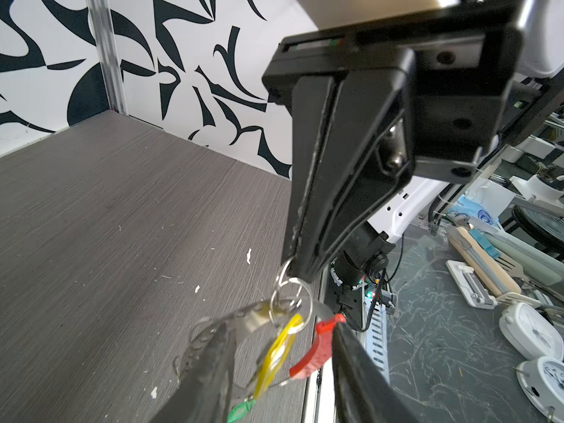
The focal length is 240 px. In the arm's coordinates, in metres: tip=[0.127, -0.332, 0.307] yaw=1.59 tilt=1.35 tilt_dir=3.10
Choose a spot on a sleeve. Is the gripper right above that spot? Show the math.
Sleeve: pixel (319, 348)
Spot straight below the gripper: below the picture
Gap right in the picture ≈ 0.022 m
Gap up in the picture ≈ 0.004 m
Picture right, in the arm's axes = (cos(yaw), sin(yaw)) = (cos(1.59), sin(1.59)) = (-0.019, 1.000)
Picture up, in the arm's axes = (-sin(yaw), cos(yaw)) = (-1.000, -0.019)
Move = gap right × picture right + gap up × picture up = 0.022 × (-0.019, 1.000) + 0.004 × (-1.000, -0.019) = (-0.004, 0.022) m
New position = tip + move = (0.127, -0.332) + (-0.004, 0.022) = (0.123, -0.310) m
Distance to move = √((-0.004)² + 0.022²) = 0.022 m
Lined up (within 0.02 m)? 0.022 ≥ 0.02, so no
